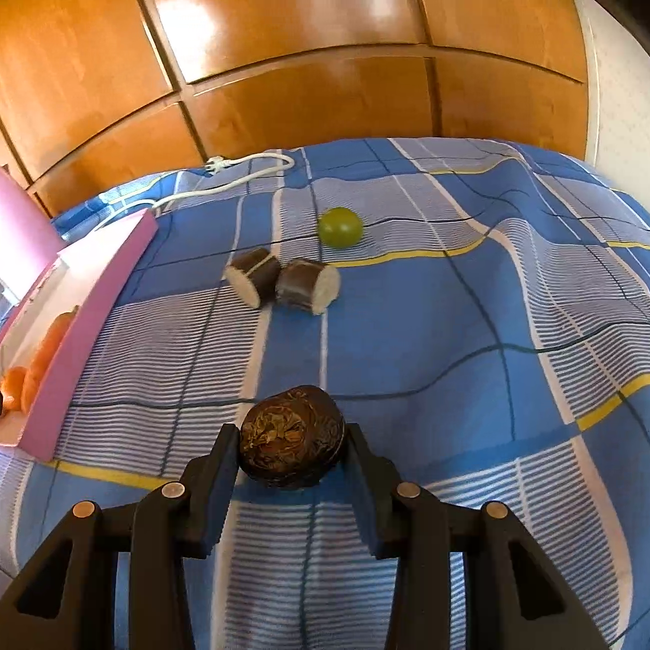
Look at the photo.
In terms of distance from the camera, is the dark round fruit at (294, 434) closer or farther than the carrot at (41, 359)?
closer
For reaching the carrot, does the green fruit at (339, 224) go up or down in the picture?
down
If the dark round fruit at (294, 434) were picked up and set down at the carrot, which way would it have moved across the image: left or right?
left
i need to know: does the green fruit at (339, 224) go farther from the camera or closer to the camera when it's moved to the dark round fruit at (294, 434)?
closer
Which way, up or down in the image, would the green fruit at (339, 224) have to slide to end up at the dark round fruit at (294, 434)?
down
